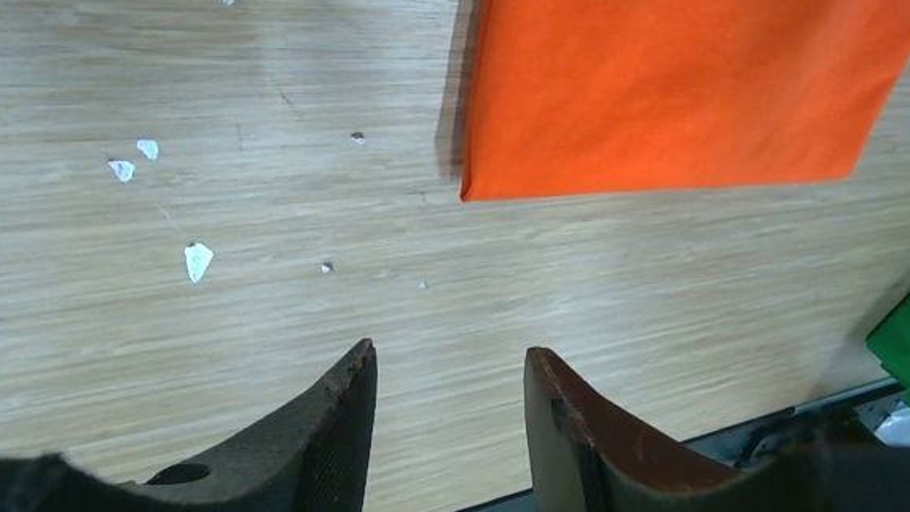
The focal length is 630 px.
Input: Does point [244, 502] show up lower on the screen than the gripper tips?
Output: Yes
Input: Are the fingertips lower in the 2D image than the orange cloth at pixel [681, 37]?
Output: Yes
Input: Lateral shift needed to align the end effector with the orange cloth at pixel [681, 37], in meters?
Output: 0.080 right
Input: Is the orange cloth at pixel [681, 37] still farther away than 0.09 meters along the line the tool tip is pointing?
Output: Yes
